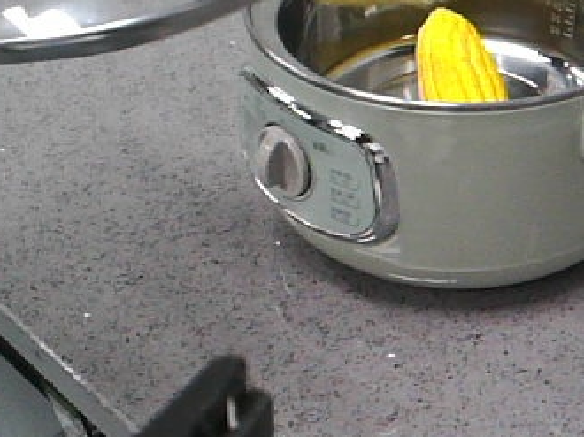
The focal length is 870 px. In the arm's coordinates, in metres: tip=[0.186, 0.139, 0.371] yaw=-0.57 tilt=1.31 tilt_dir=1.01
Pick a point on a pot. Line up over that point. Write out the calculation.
Pot: at (461, 195)
Spot straight below the gripper: below the picture
Gap right in the picture ~ 0.009 m
Gap up in the picture ~ 0.256 m
Picture right, in the arm's axes = (cos(yaw), sin(yaw)) = (cos(-0.57), sin(-0.57)) = (0.842, -0.540)
Picture up, in the arm's axes = (-sin(yaw), cos(yaw)) = (0.540, 0.842)
Move = gap right * picture right + gap up * picture up = 0.009 * (0.842, -0.540) + 0.256 * (0.540, 0.842) = (0.146, 0.211) m
New position = tip + move = (0.186, 0.139) + (0.146, 0.211) = (0.332, 0.350) m
Distance to move = sqrt(0.146**2 + 0.211**2) = 0.257 m
Lined up before moving (within 0.02 m)? 0.257 >= 0.02, so no
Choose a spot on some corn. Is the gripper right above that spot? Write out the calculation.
Corn: at (457, 71)
Spot straight below the gripper: below the picture
Gap right in the picture ~ 0.010 m
Gap up in the picture ~ 0.360 m
Picture right, in the arm's axes = (cos(yaw), sin(yaw)) = (cos(-0.57), sin(-0.57)) = (0.842, -0.540)
Picture up, in the arm's axes = (-sin(yaw), cos(yaw)) = (0.540, 0.842)
Move = gap right * picture right + gap up * picture up = 0.010 * (0.842, -0.540) + 0.360 * (0.540, 0.842) = (0.203, 0.298) m
New position = tip + move = (0.186, 0.139) + (0.203, 0.298) = (0.389, 0.437) m
Distance to move = sqrt(0.203**2 + 0.298**2) = 0.361 m
Lined up (within 0.02 m)? 0.361 >= 0.02, so no
